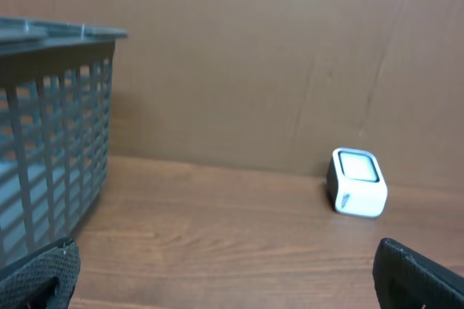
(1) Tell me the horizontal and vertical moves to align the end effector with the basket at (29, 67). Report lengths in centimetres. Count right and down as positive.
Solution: -14, -4
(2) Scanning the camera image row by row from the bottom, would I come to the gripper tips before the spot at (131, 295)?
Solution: no
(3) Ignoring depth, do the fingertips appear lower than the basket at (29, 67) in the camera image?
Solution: yes
